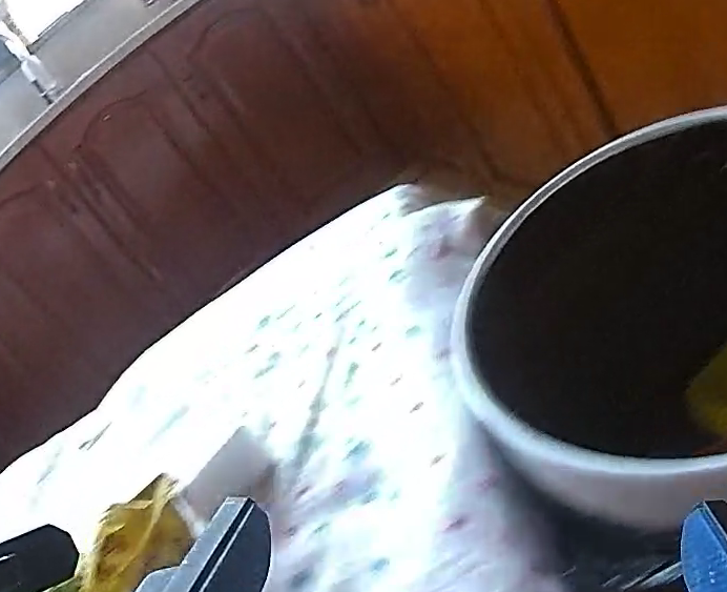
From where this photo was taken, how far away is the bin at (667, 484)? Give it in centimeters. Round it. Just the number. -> 15
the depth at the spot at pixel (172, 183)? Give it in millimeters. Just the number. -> 1548
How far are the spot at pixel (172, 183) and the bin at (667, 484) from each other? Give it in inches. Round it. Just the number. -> 61
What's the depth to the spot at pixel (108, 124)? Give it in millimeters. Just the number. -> 1451
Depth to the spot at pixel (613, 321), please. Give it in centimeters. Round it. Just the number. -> 30
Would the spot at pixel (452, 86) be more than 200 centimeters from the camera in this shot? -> No.
